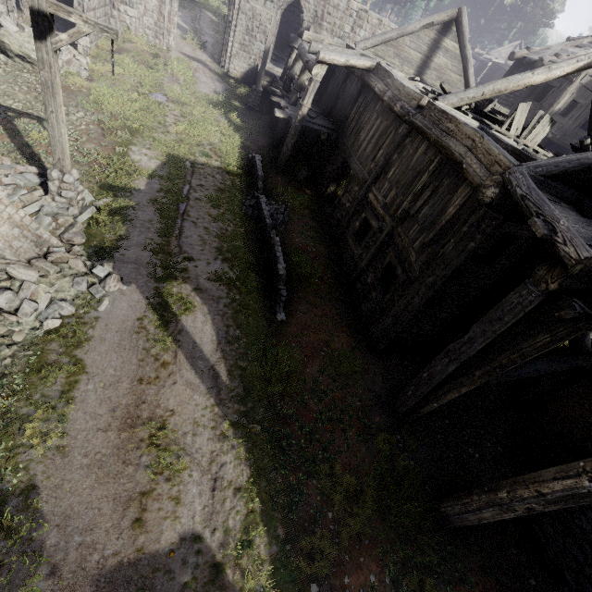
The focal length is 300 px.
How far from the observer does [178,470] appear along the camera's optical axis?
5.55 metres

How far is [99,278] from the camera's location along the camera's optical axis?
738 cm

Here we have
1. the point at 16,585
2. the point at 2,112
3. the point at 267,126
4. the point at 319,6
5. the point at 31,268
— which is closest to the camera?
the point at 16,585

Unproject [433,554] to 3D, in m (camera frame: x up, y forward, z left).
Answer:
(-5.41, 6.20, -2.88)

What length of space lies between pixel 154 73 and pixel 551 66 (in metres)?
17.6

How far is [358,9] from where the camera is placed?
816 inches

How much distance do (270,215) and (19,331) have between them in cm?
847

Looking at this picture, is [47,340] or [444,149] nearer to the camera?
[47,340]

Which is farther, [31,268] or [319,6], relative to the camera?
[319,6]

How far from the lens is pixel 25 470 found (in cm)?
482

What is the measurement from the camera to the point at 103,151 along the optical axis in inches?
426

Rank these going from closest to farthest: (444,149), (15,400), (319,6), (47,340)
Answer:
(15,400)
(47,340)
(444,149)
(319,6)

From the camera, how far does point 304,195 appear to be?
14219 millimetres

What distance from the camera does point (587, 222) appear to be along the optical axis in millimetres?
6242

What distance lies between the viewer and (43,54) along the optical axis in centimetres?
610

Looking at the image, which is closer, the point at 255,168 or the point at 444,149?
the point at 444,149

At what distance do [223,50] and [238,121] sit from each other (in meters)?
8.13

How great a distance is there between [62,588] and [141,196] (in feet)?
31.4

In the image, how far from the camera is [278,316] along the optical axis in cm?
874

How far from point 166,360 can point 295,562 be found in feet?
15.4

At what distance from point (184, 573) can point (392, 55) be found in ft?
71.6

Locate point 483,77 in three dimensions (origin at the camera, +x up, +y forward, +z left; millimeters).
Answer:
(34297, 46406, -29366)

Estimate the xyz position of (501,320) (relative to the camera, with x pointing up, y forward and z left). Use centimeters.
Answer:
(-49, 596, -414)
